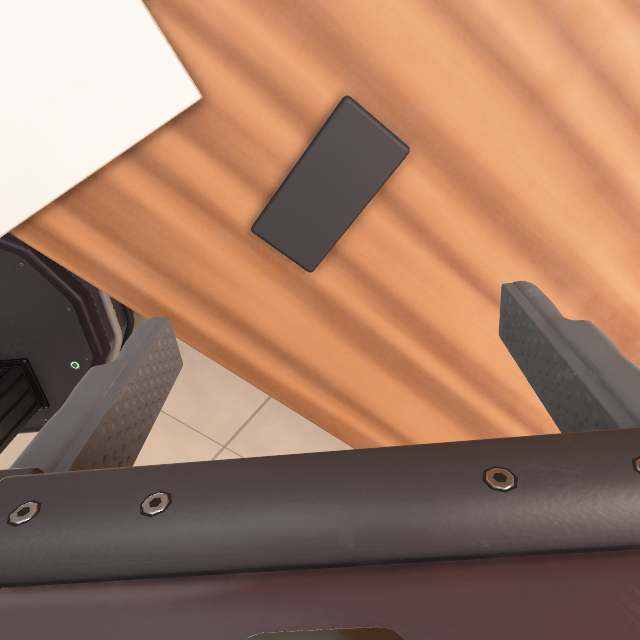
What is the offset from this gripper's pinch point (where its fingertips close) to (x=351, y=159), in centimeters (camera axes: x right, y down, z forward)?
(1.7, -11.6, 17.4)

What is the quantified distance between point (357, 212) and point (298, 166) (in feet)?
0.179

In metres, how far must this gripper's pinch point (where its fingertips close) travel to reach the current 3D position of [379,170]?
0.211

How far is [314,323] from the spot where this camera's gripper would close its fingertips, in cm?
24.5

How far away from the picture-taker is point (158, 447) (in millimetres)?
1463

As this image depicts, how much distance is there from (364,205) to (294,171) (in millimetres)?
57

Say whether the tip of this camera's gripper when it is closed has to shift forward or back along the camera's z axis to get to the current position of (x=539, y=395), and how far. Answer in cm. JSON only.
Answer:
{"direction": "back", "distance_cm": 3.4}

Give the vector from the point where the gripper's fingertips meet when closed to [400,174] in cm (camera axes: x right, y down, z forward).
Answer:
(5.4, -10.9, 18.6)

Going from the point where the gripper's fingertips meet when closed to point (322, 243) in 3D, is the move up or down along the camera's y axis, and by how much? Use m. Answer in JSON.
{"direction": "up", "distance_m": 0.061}

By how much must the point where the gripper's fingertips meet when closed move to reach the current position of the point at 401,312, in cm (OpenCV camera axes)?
(6.4, -0.8, 23.8)

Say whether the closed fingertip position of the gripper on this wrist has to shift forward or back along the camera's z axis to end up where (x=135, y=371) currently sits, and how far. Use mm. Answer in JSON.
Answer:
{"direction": "back", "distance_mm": 30}

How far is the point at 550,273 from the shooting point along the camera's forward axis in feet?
1.257

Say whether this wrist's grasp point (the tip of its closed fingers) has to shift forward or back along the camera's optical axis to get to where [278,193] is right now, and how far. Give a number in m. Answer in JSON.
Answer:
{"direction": "forward", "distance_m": 0.187}

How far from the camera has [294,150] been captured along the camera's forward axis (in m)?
0.343

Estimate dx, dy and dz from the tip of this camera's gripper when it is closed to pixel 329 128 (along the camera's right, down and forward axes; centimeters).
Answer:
(0.2, -13.4, 16.5)

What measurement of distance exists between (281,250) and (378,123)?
0.379ft

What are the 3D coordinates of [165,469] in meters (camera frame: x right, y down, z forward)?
(-0.025, 0.024, 0.077)

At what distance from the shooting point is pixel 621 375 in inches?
4.11

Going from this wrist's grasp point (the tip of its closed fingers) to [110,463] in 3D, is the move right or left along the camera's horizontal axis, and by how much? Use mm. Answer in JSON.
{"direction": "left", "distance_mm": 56}

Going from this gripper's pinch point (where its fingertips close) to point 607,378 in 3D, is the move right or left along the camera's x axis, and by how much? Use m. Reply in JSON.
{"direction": "right", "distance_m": 0.058}
